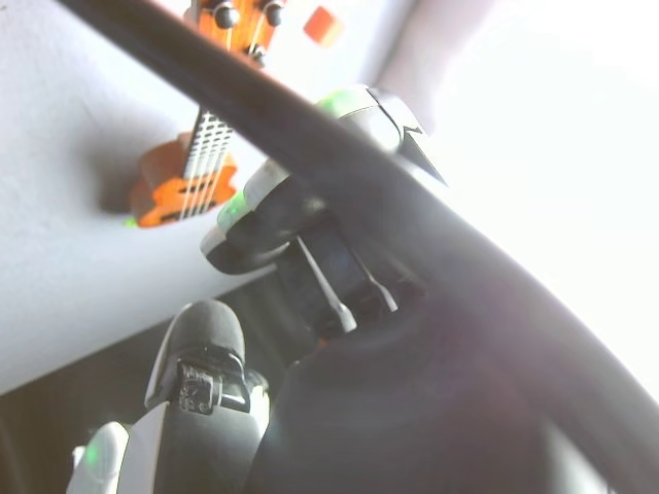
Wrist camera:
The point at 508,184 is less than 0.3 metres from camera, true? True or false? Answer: False.
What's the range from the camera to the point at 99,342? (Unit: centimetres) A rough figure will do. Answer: Roughly 59 centimetres.
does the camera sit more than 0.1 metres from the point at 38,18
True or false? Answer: True.
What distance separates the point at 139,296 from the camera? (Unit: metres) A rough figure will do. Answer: That's 0.56 metres.
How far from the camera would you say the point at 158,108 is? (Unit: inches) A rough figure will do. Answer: The camera is 12 inches from the point at 158,108.
